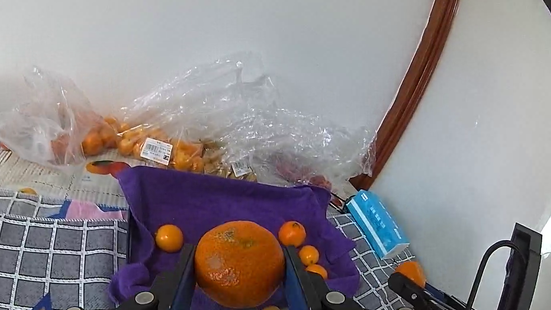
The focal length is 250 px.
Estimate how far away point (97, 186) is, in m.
0.329
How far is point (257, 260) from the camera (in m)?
0.099
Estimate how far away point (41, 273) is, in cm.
19.3
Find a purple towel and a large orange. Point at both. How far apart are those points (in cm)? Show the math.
Purple towel: at (219, 200), depth ≈ 40.4 cm
Large orange: at (239, 263), depth ≈ 9.7 cm
Difference in the image plane ≈ 3.4 cm
Depth difference = 40.4 - 9.7 = 30.7 cm
Total distance = sqrt(difference in the image plane^2 + depth difference^2) = sqrt(3.4^2 + 30.7^2) = 30.9 cm
